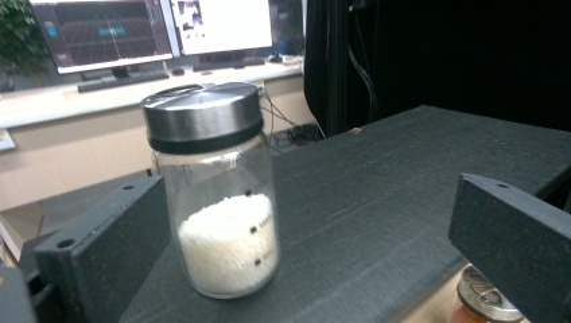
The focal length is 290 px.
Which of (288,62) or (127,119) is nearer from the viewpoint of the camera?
(127,119)

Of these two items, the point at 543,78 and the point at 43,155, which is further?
the point at 43,155

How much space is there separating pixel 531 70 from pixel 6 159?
6.245ft

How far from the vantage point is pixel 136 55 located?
5.277 feet

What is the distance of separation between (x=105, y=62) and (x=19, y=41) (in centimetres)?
42.3

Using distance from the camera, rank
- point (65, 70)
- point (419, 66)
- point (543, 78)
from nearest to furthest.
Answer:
point (543, 78), point (419, 66), point (65, 70)

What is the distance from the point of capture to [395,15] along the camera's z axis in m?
1.188

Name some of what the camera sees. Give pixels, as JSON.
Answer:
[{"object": "jar", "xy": [217, 195]}]

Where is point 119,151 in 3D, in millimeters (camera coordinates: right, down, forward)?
(-804, -51, 1408)

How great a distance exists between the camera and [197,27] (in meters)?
1.700

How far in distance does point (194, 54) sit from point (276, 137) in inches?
27.73

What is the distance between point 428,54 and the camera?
1.124 metres

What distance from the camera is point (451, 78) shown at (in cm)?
107.1

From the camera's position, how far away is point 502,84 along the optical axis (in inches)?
36.57

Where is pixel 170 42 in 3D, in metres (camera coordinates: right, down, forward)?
(-0.660, -0.686, 1.671)

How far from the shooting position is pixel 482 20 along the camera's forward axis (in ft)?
3.055

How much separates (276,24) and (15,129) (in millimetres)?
1491

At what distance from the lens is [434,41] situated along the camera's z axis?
108.9 cm
